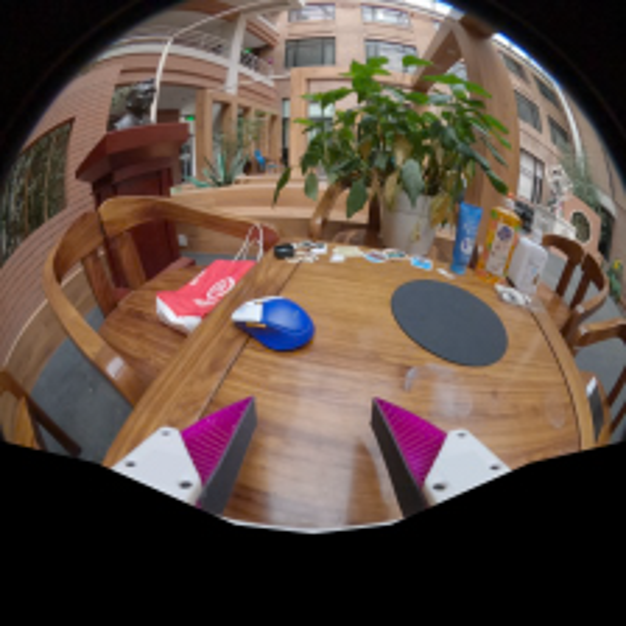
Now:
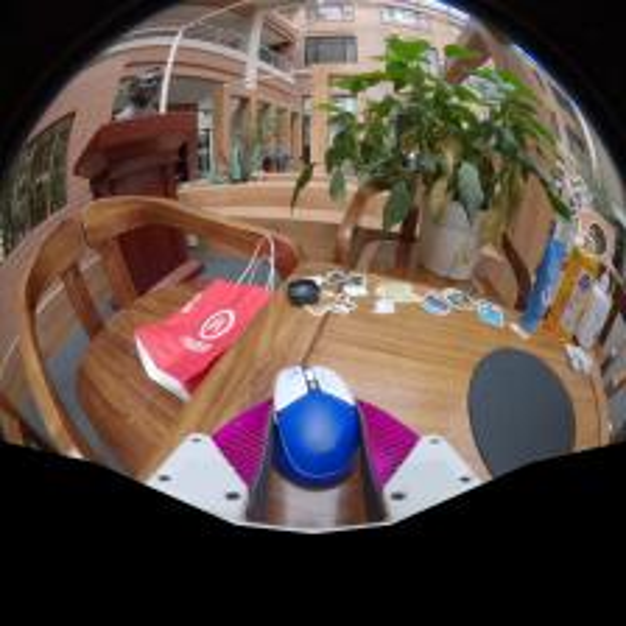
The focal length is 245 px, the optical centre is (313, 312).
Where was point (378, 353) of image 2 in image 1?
[331, 279]
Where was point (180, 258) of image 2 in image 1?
[173, 255]
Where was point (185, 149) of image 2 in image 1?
[169, 155]
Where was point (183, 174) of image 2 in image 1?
[166, 179]
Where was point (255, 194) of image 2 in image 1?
[239, 195]
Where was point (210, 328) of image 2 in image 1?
[215, 290]
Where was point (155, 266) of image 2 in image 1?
[151, 262]
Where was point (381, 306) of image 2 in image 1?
[335, 258]
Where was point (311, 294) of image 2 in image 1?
[289, 252]
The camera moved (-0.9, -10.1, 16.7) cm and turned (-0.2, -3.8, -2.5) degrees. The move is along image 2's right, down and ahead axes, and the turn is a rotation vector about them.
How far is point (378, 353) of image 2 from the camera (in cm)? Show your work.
Match in image 1: (331, 279)
Lens distortion: small
With the camera's turn undone = (331, 279) rotated by (0.2, 3.8, 2.5) degrees = (349, 279)
Parallax in y = 279 - 353 = -74 px
Pixels from centre = 279 - 312 = -33 px
Depth = (focal length * move down - pixels from centre * move ahead) / parallax = (245 * (-10.1) - (-33) * 16.7) / (-74) = (-2474.5 - (-551.1)) / (-74) = -1923.4 / (-74) = 26.0 cm
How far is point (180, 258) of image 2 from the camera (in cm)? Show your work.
Match in image 1: (173, 255)
Lens distortion: too large to triangulate
Depth by eye ≈ 137.8 cm
